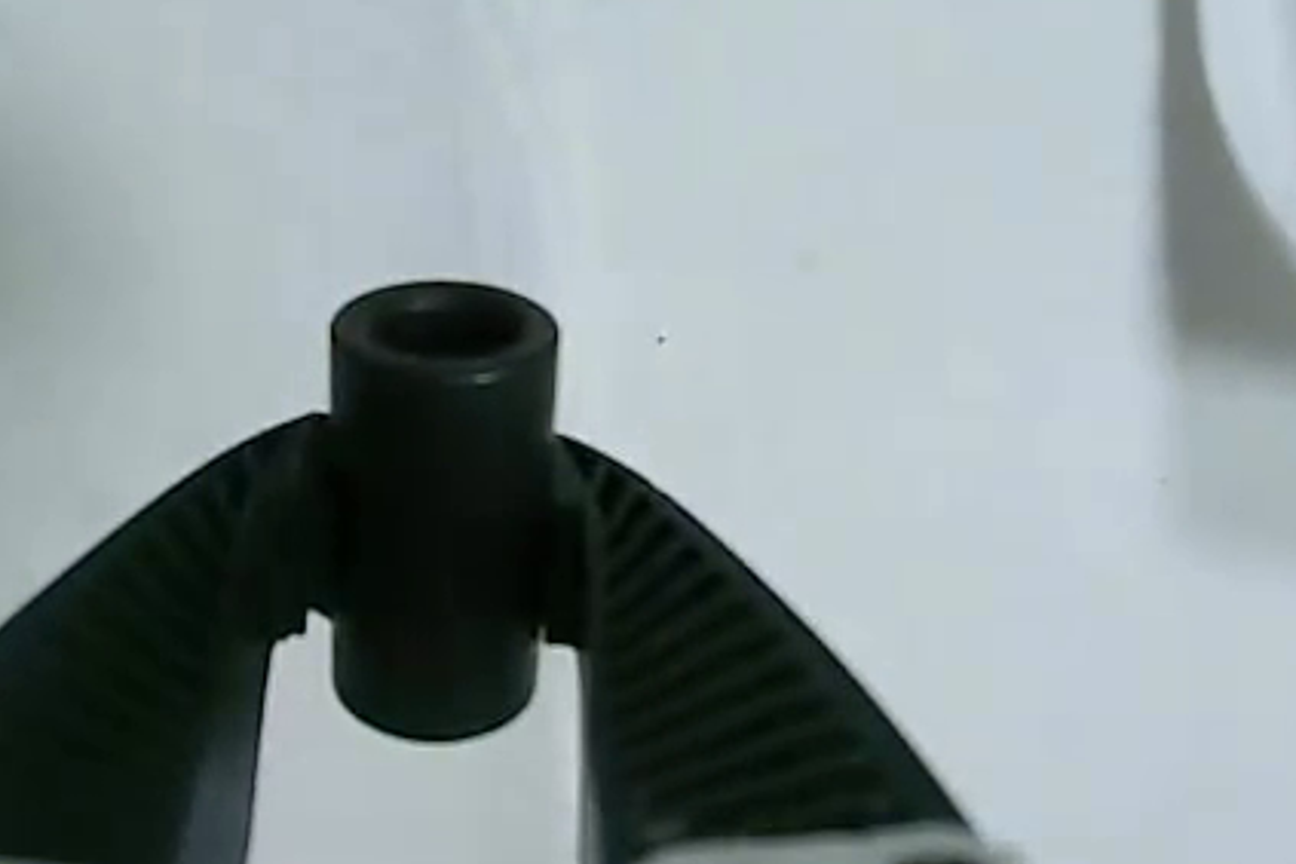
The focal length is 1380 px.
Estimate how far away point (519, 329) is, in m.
0.130
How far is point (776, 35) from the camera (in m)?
0.222
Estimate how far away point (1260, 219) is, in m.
0.226
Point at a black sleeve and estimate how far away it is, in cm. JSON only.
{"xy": [445, 454], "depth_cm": 12.0}
